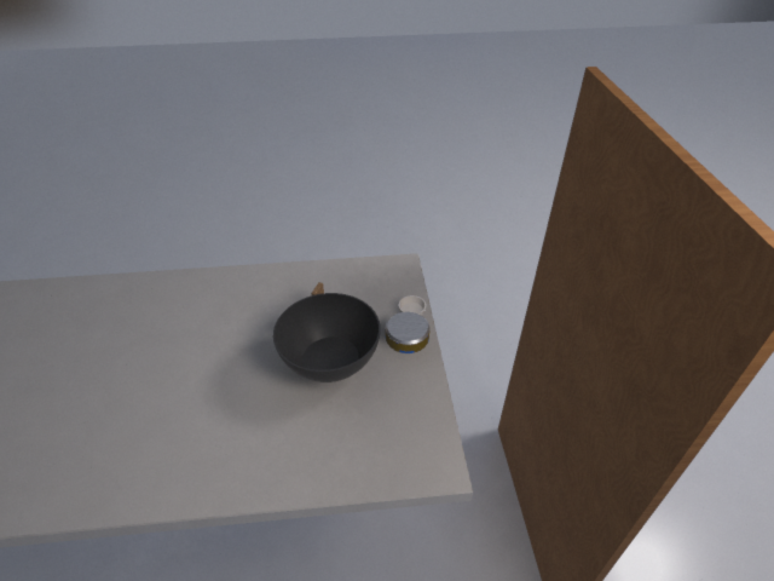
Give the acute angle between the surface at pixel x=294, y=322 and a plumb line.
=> 23 deg
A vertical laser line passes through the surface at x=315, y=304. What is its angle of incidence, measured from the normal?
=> 75 deg
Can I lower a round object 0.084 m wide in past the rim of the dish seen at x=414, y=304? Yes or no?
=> no
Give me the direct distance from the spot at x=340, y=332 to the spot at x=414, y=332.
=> 0.145 m
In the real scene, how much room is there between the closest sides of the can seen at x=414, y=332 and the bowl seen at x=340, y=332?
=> 0.031 m
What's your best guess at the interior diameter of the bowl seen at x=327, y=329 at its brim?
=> 0.183 m
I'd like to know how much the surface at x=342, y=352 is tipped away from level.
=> 0 deg
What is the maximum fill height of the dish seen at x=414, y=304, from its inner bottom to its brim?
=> 0.015 m
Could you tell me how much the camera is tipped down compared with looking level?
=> 43 deg
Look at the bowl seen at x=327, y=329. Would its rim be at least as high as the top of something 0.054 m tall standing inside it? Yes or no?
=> yes
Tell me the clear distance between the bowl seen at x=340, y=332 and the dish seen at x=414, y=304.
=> 0.092 m
